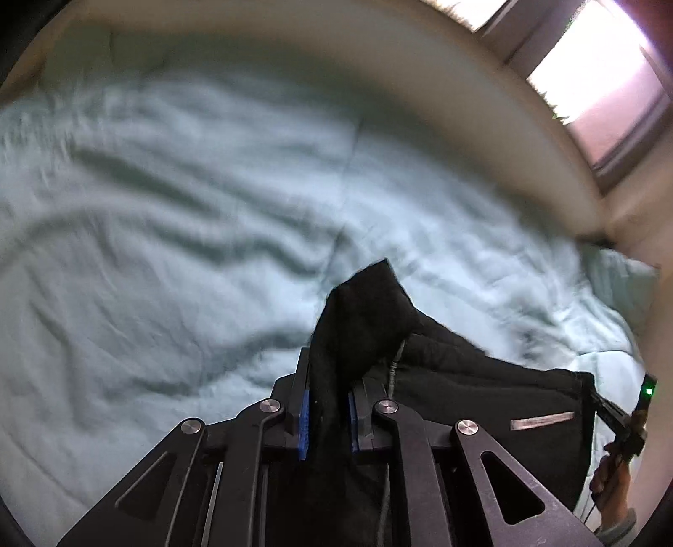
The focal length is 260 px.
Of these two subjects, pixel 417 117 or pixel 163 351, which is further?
pixel 417 117

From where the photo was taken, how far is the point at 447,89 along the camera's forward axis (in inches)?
13.38

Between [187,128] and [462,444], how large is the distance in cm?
31.1

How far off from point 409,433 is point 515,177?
0.645 m

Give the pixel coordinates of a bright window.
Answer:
[589,76]

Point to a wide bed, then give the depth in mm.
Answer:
(210,202), 181 mm

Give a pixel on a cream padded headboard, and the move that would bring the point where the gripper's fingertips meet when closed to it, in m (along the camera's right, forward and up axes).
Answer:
(442, 97), offset (0.206, 0.228, 0.389)

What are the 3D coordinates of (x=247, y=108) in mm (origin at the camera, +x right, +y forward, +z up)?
(-99, 243, 210)

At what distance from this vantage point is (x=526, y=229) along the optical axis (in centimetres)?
43.6

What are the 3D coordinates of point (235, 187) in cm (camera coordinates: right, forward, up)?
(-8.0, 19.6, 8.3)

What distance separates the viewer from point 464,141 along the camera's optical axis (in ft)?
1.405

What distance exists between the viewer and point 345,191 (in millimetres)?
258

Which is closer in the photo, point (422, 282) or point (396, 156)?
point (422, 282)

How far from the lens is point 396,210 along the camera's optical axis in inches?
11.44

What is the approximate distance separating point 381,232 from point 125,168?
0.845 feet

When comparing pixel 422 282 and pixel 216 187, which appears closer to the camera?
pixel 216 187

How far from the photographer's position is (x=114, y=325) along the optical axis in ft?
0.404

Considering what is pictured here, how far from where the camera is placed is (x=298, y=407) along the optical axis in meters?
0.078

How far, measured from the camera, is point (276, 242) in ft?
0.654

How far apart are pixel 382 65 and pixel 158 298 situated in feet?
1.583
